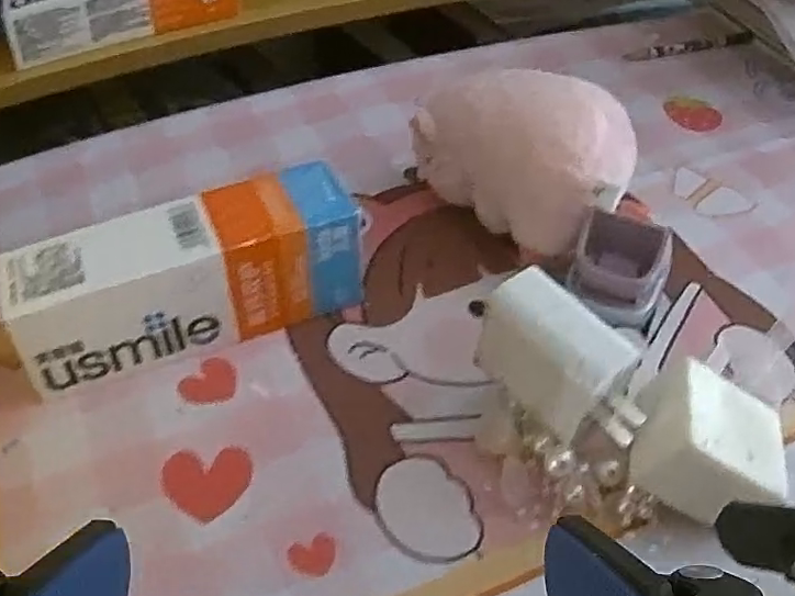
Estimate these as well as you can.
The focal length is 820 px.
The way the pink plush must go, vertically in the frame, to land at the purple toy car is down.
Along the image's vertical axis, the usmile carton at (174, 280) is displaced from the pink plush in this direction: down.
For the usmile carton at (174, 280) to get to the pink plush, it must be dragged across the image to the right.
